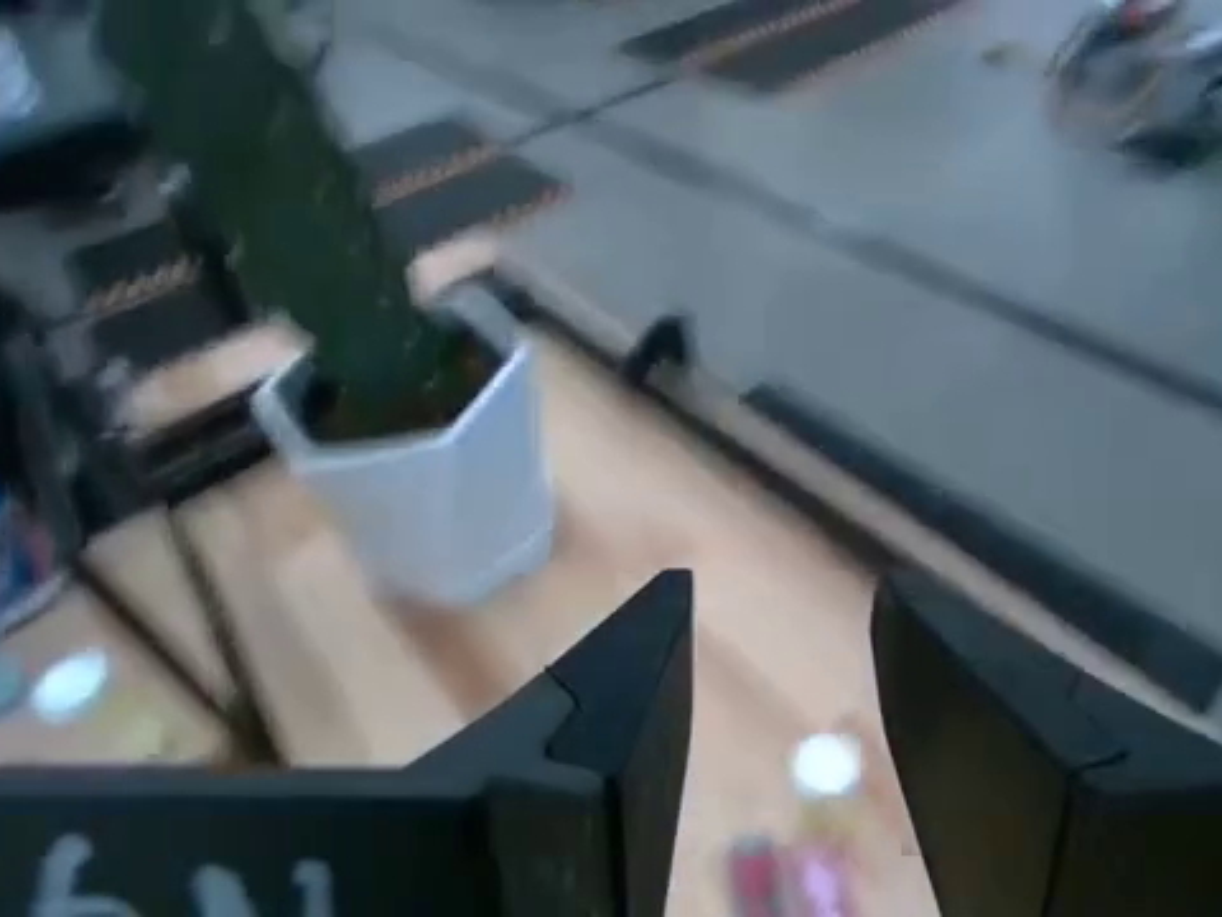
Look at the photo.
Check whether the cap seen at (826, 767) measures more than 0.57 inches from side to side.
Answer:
yes
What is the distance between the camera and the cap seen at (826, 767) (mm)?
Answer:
I'd say 348 millimeters.
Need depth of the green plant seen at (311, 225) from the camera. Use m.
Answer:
Looks like 0.349 meters.
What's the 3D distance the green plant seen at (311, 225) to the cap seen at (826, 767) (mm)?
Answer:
Just about 318 millimeters.
